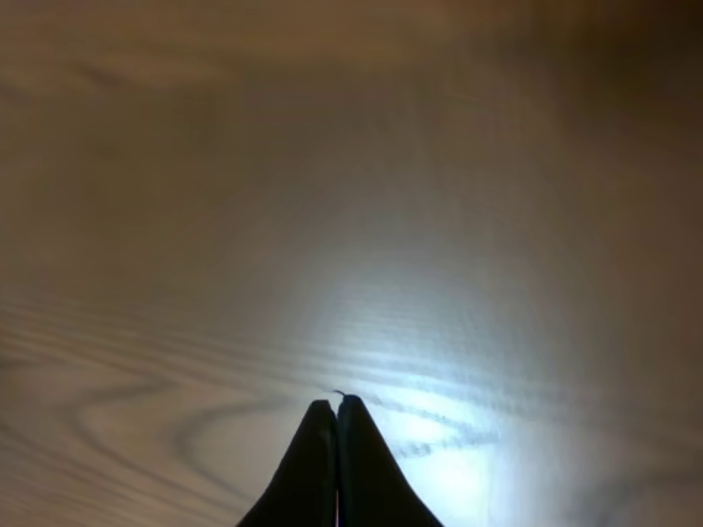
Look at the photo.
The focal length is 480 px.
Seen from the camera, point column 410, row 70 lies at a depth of 0.213 m.
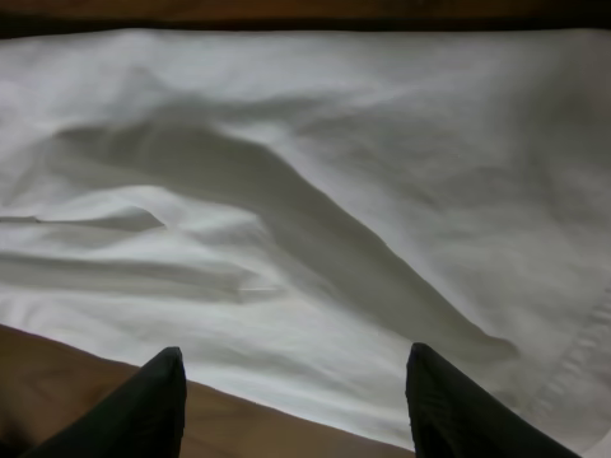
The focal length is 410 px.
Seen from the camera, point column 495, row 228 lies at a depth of 0.148 m.
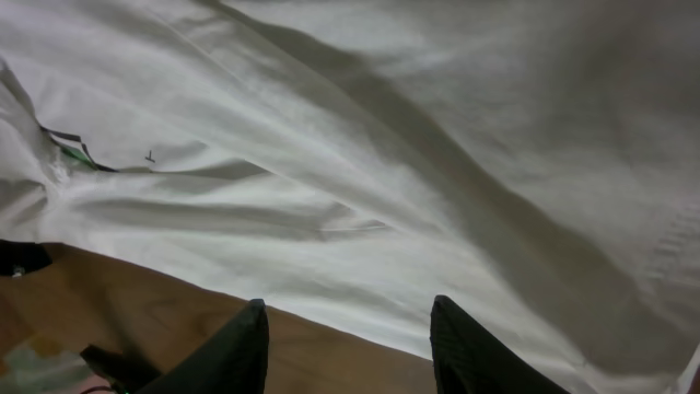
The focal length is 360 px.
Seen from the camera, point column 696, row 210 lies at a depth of 0.123 m.
